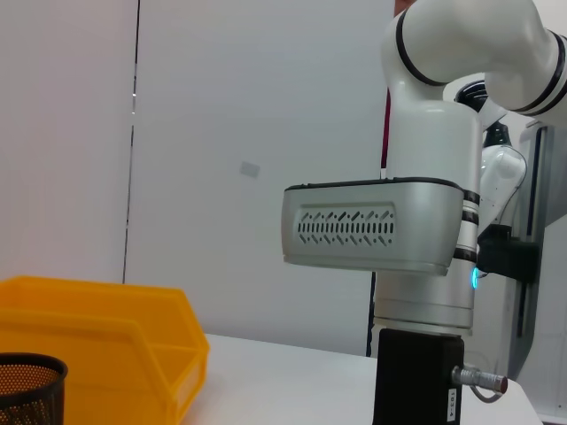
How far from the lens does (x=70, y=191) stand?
28.49 inches

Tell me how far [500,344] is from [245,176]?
1.622m

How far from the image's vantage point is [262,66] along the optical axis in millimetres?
846

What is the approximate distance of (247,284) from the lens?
85.6 centimetres

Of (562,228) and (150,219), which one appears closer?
(150,219)

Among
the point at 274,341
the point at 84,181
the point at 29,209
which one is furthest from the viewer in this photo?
the point at 274,341

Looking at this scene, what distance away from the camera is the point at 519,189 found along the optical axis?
202.4 centimetres

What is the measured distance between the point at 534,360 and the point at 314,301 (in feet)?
4.616

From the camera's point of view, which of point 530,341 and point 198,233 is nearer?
point 198,233

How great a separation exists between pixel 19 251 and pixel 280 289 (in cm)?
38.0

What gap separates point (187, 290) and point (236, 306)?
8.4 cm

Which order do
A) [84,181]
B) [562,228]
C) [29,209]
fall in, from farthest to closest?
[562,228] → [84,181] → [29,209]

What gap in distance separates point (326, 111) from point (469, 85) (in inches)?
56.02

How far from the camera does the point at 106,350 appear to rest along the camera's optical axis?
0.447 metres

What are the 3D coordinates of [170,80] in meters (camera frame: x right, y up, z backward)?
(-0.171, 0.216, -0.869)

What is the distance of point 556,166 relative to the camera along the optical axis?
1.909 meters

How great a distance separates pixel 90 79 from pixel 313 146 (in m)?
0.334

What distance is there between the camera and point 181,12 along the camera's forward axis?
2.835 feet

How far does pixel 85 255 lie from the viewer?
2.540 feet

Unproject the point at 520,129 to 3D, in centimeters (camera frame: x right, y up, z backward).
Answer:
(95.4, 33.5, -214.0)

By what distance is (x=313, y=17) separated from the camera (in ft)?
2.733

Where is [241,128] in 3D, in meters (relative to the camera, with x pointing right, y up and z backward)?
(-0.057, 0.136, -0.854)

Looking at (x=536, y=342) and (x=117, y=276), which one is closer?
(x=117, y=276)
